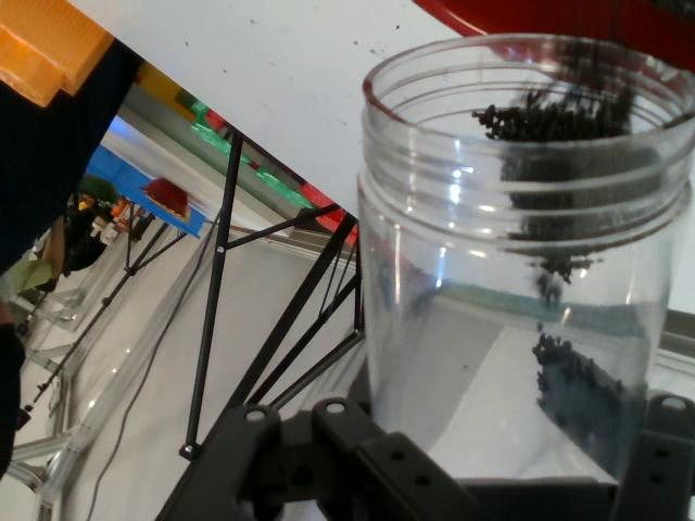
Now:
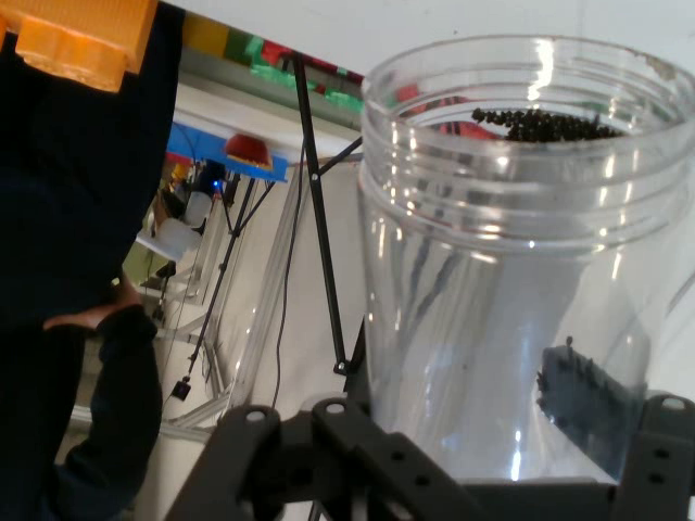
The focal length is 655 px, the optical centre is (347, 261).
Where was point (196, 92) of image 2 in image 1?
[131, 129]
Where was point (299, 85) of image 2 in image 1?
[232, 155]
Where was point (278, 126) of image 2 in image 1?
[203, 185]
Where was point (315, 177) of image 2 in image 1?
[221, 250]
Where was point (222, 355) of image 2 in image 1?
[76, 391]
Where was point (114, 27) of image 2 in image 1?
[61, 46]
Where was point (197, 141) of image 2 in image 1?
[119, 172]
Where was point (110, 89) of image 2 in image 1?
[36, 102]
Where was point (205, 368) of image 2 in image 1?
[54, 401]
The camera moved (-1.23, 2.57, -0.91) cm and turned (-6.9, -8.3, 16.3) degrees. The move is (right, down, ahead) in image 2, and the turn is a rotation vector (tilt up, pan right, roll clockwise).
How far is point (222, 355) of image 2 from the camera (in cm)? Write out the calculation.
Same point in image 1: (76, 391)
Lens distortion: small
Corrected for the turn = (76, 391) rotated by (6.9, 8.3, -16.3) degrees = (218, 361)
Parallax in y = 361 − 355 = 6 px, too small to triangulate
Depth ≈ 432.2 cm
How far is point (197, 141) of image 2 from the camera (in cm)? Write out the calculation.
Same point in image 1: (119, 172)
Lens distortion: small
Corrected for the turn = (119, 172) rotated by (6.9, 8.3, -16.3) degrees = (191, 150)
Parallax in y = 150 − 141 = 9 px, too small to triangulate
Depth ≈ 213.9 cm
